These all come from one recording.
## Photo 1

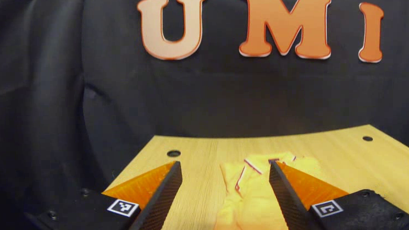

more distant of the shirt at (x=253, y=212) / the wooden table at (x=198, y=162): The wooden table
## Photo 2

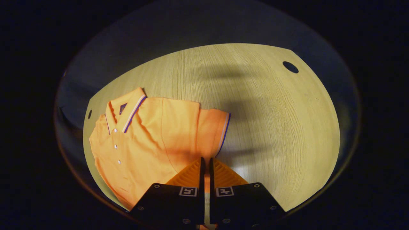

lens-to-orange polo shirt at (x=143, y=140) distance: 158 mm
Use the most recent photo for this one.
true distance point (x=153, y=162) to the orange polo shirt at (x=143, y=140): 49 mm
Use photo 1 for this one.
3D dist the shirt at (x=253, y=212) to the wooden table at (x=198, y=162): 313 mm
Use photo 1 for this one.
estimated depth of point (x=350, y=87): 592 mm
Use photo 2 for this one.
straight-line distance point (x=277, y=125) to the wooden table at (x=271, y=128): 15 mm
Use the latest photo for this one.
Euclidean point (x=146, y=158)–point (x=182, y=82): 185 mm
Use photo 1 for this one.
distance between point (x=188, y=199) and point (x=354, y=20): 993 mm
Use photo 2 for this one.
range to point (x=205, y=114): 166 mm
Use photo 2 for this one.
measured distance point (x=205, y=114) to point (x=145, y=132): 117 mm
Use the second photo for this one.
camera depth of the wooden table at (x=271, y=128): 146 mm
